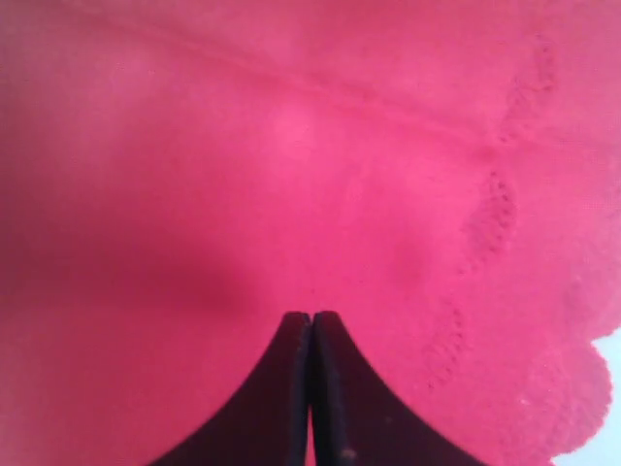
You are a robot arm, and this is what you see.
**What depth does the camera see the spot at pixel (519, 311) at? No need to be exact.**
approx. 5 inches

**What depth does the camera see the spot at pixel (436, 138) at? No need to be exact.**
approx. 5 inches

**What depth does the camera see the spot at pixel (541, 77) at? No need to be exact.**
approx. 5 inches

